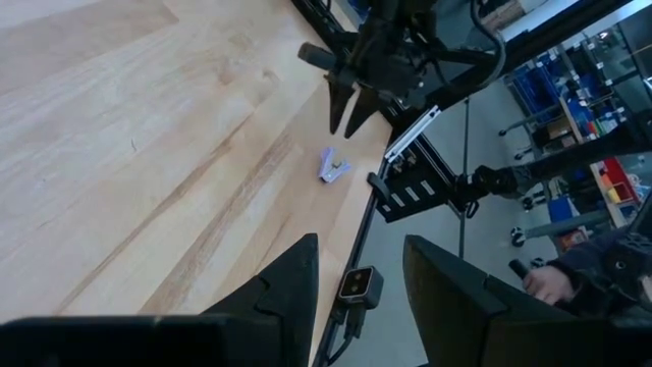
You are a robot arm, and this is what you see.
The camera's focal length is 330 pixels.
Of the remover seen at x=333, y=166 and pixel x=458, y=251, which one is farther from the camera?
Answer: pixel x=458, y=251
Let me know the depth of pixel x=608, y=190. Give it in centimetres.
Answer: approximately 342.9 centimetres
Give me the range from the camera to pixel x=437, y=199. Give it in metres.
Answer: approximately 0.808 metres
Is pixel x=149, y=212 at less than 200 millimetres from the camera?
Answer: no
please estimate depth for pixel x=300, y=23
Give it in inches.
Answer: approximately 24.3 inches
